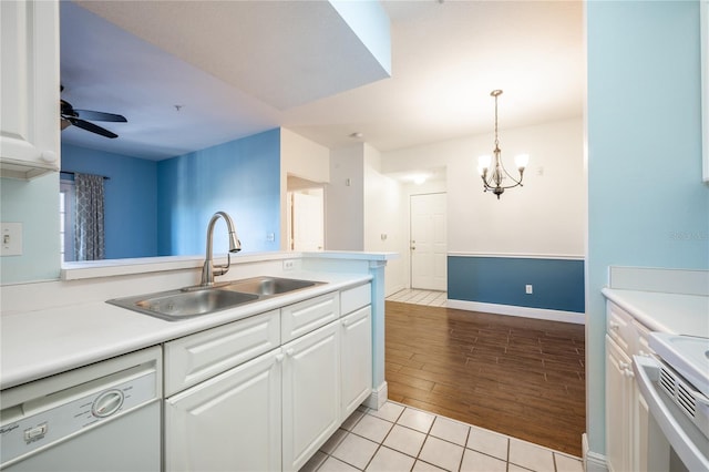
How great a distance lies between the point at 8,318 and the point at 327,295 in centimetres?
114

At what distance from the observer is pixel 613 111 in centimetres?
136

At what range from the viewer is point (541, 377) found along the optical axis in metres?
2.32

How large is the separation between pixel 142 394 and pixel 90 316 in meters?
0.42

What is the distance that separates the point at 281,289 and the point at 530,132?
4028 mm

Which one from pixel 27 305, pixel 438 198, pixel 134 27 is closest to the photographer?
pixel 27 305

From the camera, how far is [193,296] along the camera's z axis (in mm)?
1421

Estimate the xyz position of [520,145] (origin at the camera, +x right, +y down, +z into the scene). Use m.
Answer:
(2.35, -1.28, 4.02)

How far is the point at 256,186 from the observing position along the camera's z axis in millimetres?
4176

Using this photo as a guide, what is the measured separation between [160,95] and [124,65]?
53cm

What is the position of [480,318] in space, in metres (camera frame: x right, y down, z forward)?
(1.74, 1.14, 3.92)

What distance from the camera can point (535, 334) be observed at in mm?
3299

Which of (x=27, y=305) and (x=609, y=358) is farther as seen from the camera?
(x=609, y=358)

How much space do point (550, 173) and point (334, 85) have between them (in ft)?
10.8

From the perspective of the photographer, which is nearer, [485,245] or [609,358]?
[609,358]

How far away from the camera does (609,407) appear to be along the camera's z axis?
4.23 ft

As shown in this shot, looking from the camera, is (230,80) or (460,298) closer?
(230,80)

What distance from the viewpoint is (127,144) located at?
4.58m

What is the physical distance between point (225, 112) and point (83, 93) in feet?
4.41

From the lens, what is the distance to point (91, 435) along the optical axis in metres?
0.67

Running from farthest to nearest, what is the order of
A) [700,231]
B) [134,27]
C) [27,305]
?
[134,27] → [700,231] → [27,305]

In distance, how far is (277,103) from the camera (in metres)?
2.34

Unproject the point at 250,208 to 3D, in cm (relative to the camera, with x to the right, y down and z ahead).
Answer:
(-155, -41, 424)
